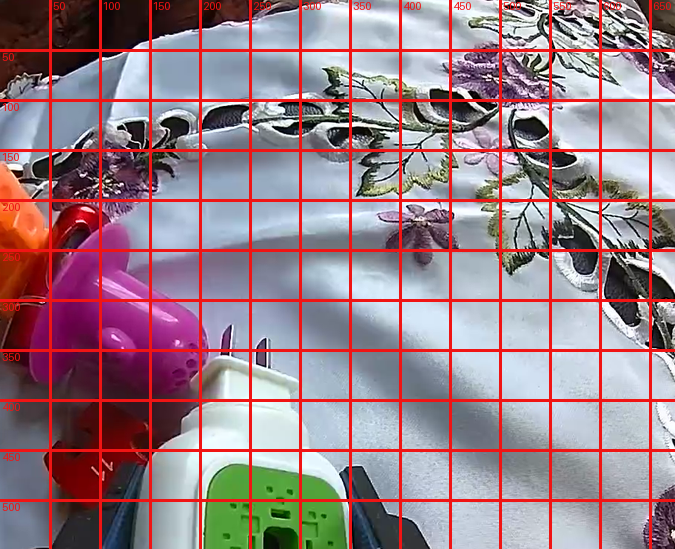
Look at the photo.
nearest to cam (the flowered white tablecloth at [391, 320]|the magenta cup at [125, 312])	magenta cup
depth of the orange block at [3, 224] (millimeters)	134
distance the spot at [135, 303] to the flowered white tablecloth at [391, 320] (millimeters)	80
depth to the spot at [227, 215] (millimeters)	177
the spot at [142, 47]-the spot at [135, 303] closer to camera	spot at [135, 303]
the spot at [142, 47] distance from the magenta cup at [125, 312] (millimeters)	236
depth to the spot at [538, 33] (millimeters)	251
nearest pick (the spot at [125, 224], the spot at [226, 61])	spot at [125, 224]
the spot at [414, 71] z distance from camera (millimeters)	225
